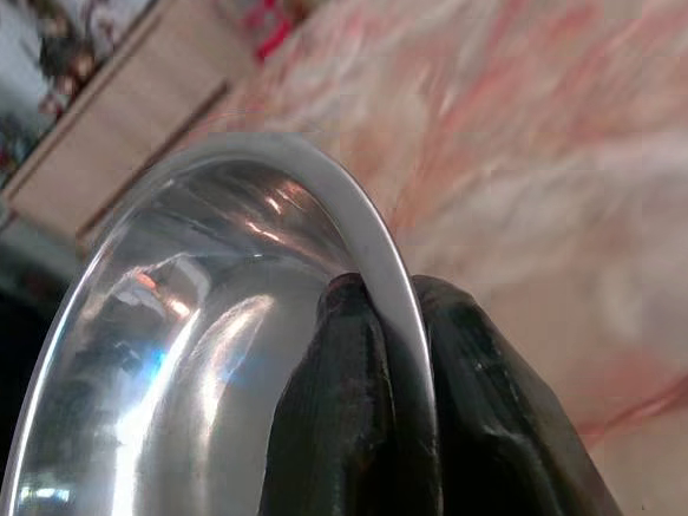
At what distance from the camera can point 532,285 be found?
0.577ft

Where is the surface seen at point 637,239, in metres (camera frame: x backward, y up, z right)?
(-0.160, 0.006, 0.099)

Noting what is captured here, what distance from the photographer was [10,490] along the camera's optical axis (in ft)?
0.499

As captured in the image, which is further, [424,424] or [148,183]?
[148,183]

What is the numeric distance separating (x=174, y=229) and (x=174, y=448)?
7.5 centimetres

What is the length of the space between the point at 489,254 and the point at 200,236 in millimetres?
117

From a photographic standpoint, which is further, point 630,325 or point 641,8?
point 641,8

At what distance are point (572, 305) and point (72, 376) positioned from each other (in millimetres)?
174

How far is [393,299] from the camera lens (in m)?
0.074

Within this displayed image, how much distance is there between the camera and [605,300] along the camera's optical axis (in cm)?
15.4

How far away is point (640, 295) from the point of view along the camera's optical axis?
14.7cm

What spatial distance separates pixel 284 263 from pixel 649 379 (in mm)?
108

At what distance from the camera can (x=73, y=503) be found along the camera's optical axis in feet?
0.515

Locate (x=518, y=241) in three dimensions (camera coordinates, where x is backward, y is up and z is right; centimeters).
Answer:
(-19.3, 0.7, 7.1)

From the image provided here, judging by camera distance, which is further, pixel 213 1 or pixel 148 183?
pixel 213 1

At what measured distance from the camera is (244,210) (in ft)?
0.453

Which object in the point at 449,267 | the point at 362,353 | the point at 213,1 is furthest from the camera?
the point at 213,1

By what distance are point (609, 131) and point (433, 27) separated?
0.248 meters

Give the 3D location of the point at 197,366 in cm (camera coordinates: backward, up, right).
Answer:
(-16.5, -3.8, -5.1)

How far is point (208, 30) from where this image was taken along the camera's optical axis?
99.9 cm

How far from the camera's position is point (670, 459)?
116 mm

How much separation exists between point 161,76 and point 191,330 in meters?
0.902

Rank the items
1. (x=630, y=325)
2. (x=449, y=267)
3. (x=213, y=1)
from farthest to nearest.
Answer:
(x=213, y=1) > (x=449, y=267) > (x=630, y=325)
